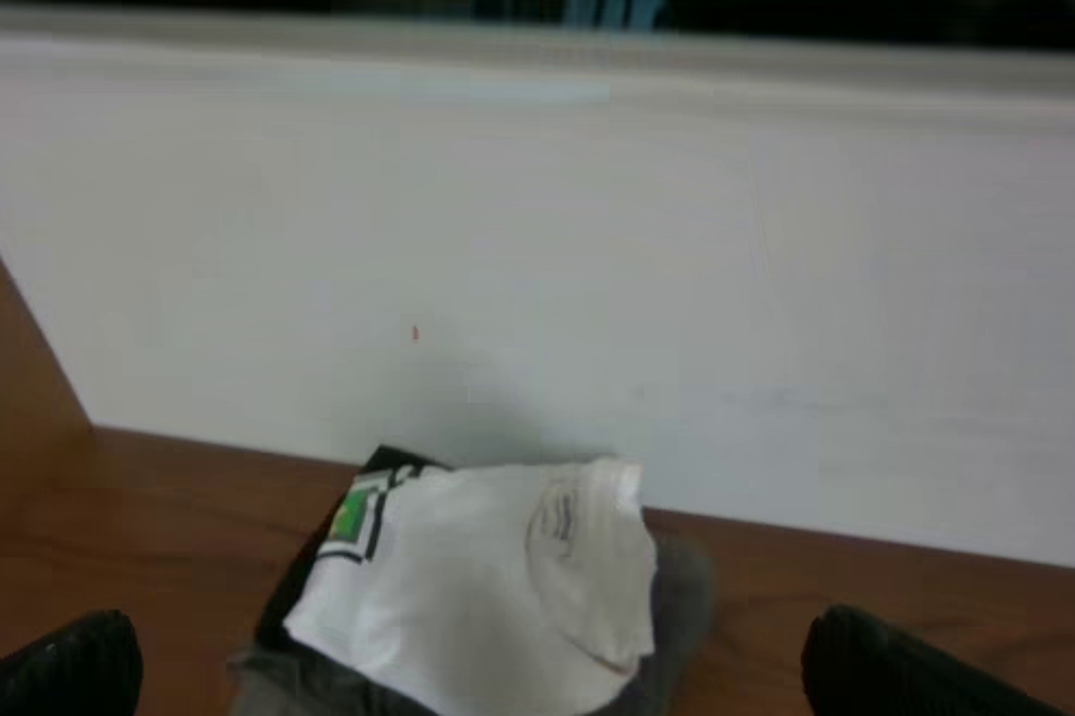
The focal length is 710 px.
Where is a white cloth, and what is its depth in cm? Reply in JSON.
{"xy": [477, 595], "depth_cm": 43.8}
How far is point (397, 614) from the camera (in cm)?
43.5
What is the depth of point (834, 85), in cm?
37.0
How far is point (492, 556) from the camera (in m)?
0.454
